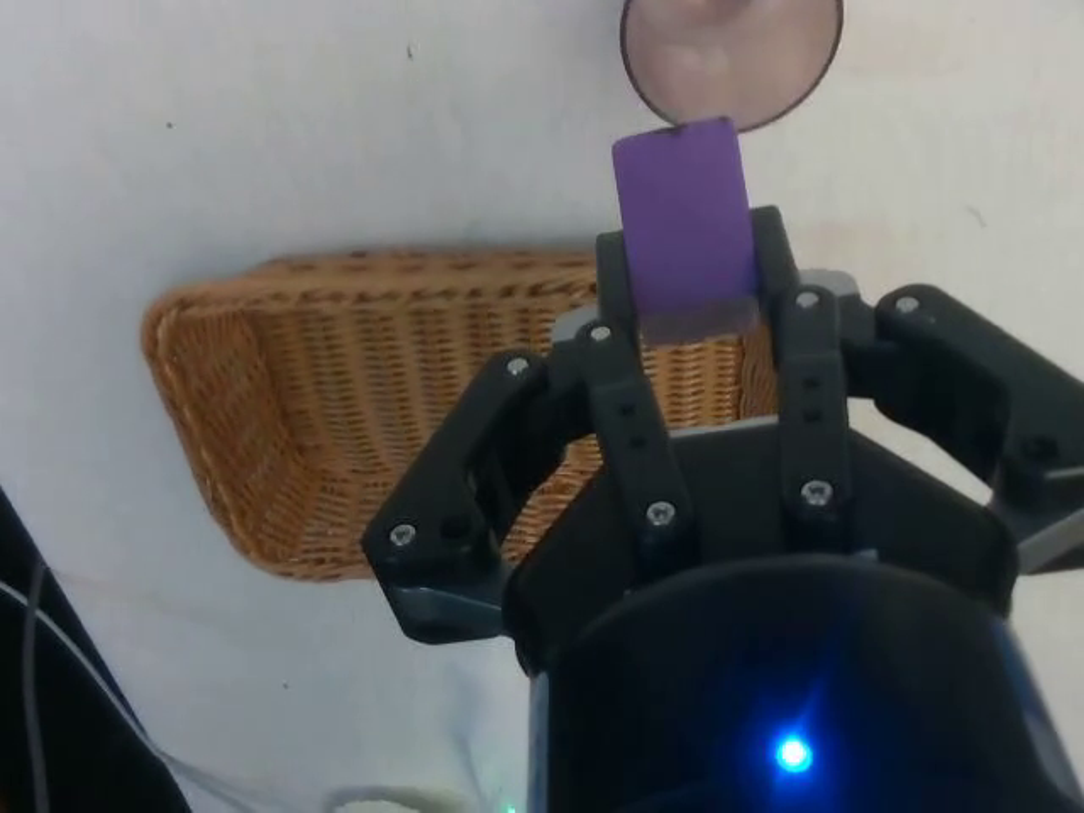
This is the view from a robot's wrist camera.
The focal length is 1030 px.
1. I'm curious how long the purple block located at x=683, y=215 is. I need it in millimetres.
41 mm
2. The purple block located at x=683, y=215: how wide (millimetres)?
24 mm
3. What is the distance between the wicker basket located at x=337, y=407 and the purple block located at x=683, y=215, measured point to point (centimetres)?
36.2 cm
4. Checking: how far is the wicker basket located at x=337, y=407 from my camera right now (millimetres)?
533 mm
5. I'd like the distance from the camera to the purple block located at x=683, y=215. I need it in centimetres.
19.9 cm
